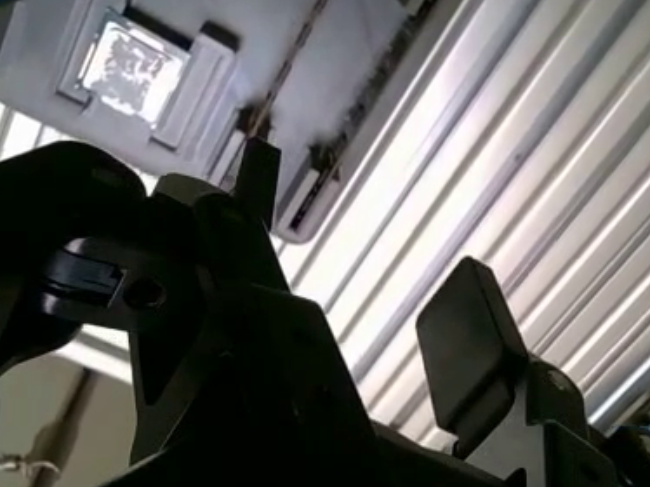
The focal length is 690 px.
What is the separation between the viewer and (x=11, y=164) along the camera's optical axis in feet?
0.313

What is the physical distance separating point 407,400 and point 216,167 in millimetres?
177

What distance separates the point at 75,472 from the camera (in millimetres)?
534

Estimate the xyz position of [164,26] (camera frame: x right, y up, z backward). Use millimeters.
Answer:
(-67, 90, -287)

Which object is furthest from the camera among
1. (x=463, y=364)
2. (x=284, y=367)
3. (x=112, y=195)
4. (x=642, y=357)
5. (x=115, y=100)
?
(x=642, y=357)

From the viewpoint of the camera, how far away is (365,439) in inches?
2.97

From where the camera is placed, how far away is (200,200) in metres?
0.115

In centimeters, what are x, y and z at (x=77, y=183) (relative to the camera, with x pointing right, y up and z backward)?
(-3.5, 0.8, -9.8)

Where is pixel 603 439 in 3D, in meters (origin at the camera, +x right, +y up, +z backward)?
(0.047, -0.033, -0.113)

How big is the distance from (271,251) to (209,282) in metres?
0.014

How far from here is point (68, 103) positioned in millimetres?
292

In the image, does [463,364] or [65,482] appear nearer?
[463,364]

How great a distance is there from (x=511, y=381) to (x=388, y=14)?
0.206 meters

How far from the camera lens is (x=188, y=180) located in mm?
124

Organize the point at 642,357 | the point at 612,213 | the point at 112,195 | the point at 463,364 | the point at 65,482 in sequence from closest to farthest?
the point at 112,195, the point at 463,364, the point at 612,213, the point at 642,357, the point at 65,482

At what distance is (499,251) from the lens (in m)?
0.347

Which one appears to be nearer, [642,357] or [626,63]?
[626,63]

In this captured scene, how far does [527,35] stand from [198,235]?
234mm

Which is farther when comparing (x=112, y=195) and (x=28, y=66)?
(x=28, y=66)

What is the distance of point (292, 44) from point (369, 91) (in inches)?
1.52

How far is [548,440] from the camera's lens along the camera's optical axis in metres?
0.093

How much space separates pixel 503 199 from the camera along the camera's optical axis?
0.333m

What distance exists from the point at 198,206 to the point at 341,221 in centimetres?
22.7
